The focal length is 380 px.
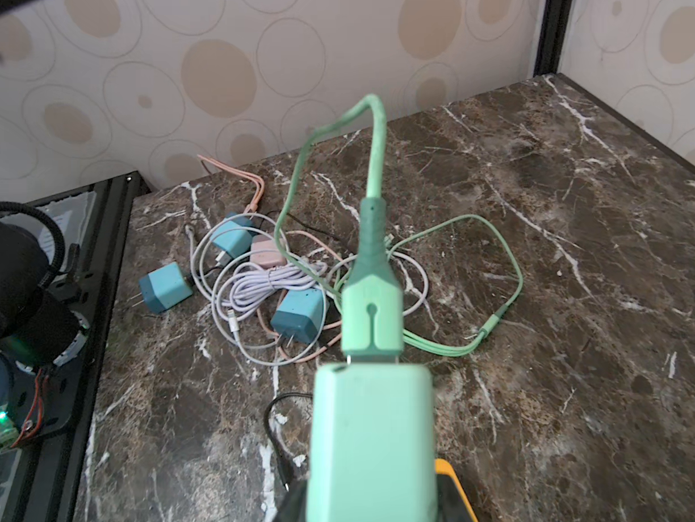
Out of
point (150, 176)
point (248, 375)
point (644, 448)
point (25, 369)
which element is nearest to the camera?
point (644, 448)

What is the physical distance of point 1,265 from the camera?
13.35 inches

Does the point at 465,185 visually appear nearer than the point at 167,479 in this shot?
No

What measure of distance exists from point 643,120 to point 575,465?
49.4cm

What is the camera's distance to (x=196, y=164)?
0.672m

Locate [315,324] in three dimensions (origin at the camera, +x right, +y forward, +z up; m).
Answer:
(-0.029, 0.371, -0.059)

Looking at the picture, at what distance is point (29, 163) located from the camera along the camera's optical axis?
24.07 inches

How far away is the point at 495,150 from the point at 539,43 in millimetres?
283

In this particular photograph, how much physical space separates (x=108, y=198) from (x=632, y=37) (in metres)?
0.797

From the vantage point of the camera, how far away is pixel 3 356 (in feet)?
1.361

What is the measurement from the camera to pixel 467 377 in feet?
1.083

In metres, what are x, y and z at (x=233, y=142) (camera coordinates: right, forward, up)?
(-0.189, 0.661, 0.184)

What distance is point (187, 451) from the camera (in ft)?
1.104

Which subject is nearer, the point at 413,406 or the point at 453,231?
the point at 413,406

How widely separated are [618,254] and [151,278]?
509 mm

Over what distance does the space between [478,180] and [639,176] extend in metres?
0.189

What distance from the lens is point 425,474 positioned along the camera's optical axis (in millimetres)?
73

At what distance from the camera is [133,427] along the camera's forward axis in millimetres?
362

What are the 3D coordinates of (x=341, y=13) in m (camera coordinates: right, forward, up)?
(-0.007, 0.576, 0.337)

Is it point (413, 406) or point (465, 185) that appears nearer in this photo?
point (413, 406)

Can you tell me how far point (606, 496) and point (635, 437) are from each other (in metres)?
0.051

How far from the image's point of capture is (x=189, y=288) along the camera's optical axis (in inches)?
17.53

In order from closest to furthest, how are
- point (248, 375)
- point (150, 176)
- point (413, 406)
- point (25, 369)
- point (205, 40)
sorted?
point (413, 406) → point (248, 375) → point (25, 369) → point (205, 40) → point (150, 176)
